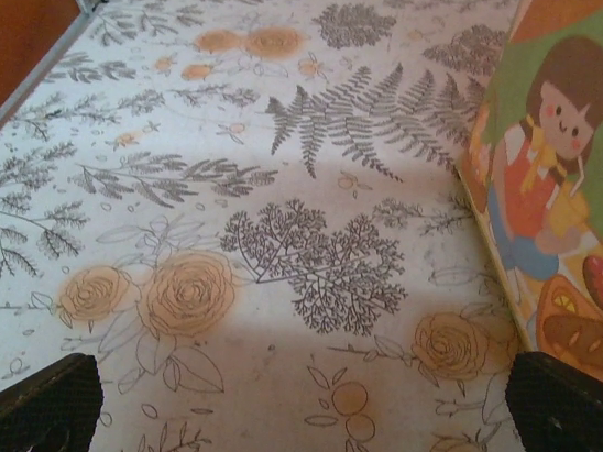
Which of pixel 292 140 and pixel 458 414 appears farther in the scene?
pixel 292 140

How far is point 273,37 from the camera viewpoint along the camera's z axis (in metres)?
0.30

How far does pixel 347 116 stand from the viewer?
243 mm

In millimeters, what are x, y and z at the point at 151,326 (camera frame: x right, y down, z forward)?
(-60, 40, 170)

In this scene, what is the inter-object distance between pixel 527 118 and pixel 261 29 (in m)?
0.24

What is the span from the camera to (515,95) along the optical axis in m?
0.13

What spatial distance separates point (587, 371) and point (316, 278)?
0.10m

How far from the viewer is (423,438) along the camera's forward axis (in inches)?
5.55

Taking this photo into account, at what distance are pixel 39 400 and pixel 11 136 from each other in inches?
8.98

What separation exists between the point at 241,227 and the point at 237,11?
0.684ft

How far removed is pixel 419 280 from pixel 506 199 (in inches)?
2.13

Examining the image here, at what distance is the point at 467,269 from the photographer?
0.587 feet

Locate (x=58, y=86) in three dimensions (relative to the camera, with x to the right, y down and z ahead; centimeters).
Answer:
(-15.9, -9.1, 27.6)

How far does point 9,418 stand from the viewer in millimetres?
67

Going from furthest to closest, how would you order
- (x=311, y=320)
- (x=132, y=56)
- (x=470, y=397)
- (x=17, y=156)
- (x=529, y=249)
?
1. (x=132, y=56)
2. (x=17, y=156)
3. (x=311, y=320)
4. (x=470, y=397)
5. (x=529, y=249)

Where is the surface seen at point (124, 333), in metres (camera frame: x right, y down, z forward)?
(-0.070, 0.043, 0.169)

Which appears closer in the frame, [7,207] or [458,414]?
[458,414]

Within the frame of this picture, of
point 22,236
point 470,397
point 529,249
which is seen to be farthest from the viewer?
point 22,236

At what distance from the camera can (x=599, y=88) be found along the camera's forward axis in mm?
91

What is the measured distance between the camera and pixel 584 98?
0.10 meters

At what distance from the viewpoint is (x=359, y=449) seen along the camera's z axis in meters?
0.14

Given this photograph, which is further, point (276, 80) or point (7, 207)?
point (276, 80)

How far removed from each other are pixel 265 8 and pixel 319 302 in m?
0.25
